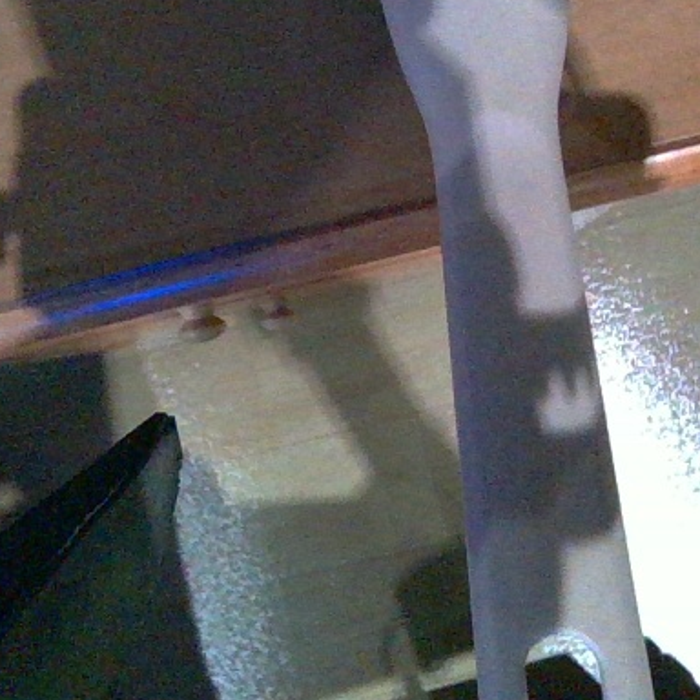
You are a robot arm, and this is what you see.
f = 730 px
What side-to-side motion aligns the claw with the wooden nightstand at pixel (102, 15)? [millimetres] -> 95 millimetres to the left to line up with the wooden nightstand at pixel (102, 15).
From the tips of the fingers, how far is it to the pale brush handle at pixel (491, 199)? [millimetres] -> Approximately 49 millimetres.
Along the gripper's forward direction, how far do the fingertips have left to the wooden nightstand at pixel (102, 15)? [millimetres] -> Approximately 138 millimetres.
